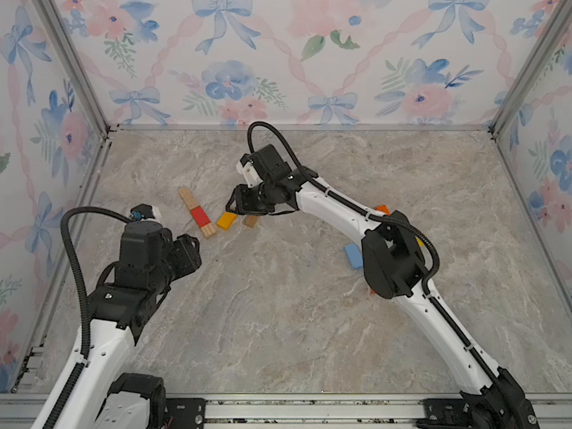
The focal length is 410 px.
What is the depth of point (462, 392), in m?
0.691
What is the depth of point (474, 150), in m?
1.193
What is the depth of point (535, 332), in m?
0.868
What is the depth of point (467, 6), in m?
0.980
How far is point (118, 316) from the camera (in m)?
0.555
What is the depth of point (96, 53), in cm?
107.6
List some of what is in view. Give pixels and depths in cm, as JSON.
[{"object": "red rectangular block", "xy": [199, 214], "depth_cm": 104.1}, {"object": "aluminium base rail", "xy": [316, 422], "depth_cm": 77.0}]
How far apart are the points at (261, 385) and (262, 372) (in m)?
0.024
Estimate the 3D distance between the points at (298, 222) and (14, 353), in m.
0.675
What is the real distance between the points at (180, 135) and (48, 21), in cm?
43.2
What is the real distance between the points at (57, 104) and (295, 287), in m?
0.741
